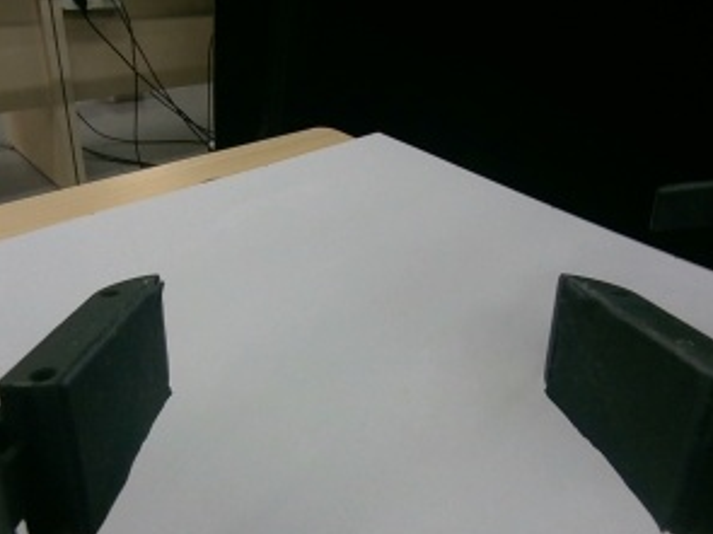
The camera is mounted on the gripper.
point (247, 262) range from camera: 41.8 cm
depth of point (329, 419): 30.3 cm
more remote of point (400, 194) and point (540, 518): point (400, 194)
point (339, 204) range from camera: 52.7 cm
distance from camera to point (51, 22): 135.4 cm
